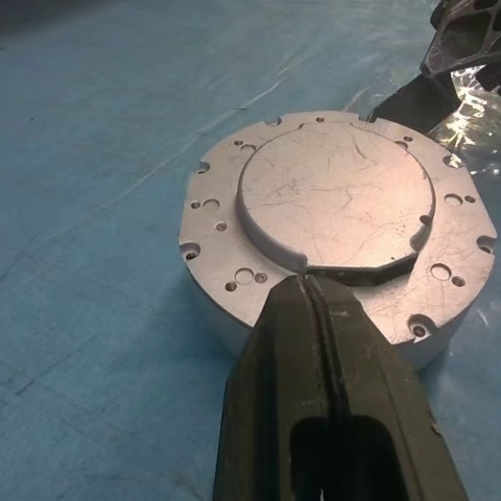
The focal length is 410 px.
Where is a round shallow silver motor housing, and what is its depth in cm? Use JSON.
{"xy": [336, 195], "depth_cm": 12.2}
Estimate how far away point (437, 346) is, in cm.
11.2
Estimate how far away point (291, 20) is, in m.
0.39
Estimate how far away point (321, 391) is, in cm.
6.1
